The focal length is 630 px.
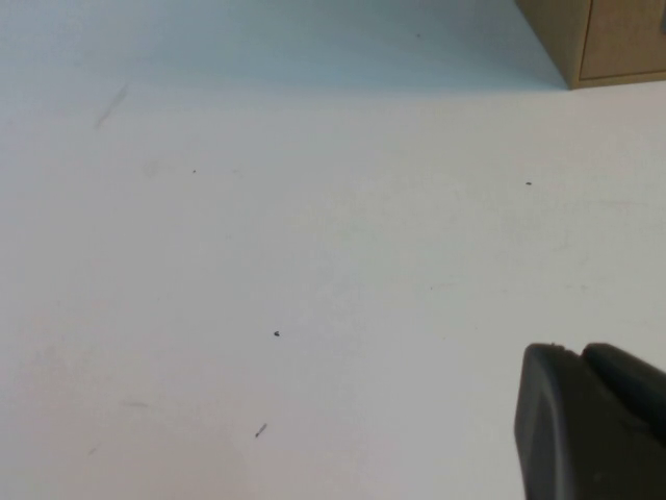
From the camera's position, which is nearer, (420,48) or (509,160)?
(509,160)

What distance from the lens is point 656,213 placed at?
323 mm

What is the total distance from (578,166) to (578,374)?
0.948ft

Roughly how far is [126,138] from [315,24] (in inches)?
8.27

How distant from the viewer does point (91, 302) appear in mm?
318

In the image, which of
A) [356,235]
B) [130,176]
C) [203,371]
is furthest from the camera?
[130,176]

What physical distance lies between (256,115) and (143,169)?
0.292ft

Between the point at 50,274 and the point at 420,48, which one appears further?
the point at 420,48

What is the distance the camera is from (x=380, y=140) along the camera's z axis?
0.401m

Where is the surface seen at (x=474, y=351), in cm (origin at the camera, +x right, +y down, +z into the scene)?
(6.3, 3.9, 26.8)

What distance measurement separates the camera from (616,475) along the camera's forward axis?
2.64 inches

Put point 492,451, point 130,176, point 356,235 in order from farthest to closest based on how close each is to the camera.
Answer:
point 130,176
point 356,235
point 492,451

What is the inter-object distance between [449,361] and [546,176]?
5.72 inches

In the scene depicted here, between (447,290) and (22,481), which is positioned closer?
(22,481)

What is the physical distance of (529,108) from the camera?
0.410m

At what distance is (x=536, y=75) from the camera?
44.2 centimetres

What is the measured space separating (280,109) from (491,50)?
6.65 inches

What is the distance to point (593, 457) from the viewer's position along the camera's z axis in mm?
72

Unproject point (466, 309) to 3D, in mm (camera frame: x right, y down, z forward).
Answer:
(64, 23, 287)

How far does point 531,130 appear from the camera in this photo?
0.391 meters

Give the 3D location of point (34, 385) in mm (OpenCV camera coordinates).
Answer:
(-129, 56, 281)

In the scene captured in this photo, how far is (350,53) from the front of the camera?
50.1cm

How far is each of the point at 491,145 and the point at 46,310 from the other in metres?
0.266
